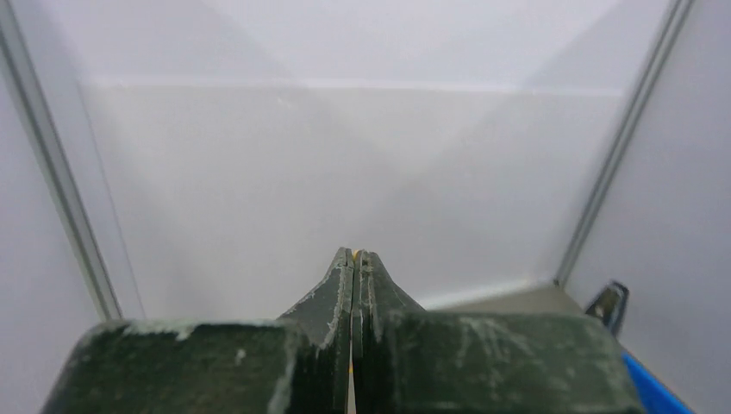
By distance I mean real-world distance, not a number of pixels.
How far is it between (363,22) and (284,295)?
611 mm

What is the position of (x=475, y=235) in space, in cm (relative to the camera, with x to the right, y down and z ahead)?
(29.1, 7.4, 98.8)

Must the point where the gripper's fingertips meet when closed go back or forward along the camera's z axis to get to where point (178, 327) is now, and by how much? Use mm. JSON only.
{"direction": "back", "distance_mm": 117}

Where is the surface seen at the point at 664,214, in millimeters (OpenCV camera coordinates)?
(699, 15, 862)

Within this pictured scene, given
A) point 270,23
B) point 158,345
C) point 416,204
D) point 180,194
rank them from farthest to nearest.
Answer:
point 416,204 → point 180,194 → point 270,23 → point 158,345

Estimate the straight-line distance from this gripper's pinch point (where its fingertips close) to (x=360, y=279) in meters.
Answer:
0.044

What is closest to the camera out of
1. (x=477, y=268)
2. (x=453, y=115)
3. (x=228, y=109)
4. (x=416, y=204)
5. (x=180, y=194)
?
(x=228, y=109)

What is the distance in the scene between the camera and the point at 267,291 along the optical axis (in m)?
0.863

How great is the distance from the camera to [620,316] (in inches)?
34.12

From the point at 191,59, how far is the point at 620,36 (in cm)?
87.4

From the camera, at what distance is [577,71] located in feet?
2.696

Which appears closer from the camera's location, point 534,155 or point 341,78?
point 341,78

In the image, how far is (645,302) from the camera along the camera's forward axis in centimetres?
92.6

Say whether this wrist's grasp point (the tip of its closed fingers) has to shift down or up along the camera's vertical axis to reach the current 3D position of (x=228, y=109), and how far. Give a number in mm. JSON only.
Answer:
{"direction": "up", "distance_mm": 184}

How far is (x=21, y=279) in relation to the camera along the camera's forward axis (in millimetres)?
492

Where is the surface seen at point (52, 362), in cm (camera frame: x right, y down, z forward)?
(-46.3, 22.9, 54.5)

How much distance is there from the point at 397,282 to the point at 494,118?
0.473 metres

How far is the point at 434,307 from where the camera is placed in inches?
39.88

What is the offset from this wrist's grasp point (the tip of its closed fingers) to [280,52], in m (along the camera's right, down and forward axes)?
(-0.136, -0.274, 0.461)

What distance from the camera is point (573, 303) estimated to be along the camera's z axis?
42.16 inches

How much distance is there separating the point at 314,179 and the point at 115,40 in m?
0.387

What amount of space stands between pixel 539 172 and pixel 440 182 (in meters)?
0.285

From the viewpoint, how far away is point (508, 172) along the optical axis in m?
0.908

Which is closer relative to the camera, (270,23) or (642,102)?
(270,23)

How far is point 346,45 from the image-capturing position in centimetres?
63.8

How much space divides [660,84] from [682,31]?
0.108 m

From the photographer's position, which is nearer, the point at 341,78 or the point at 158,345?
the point at 158,345
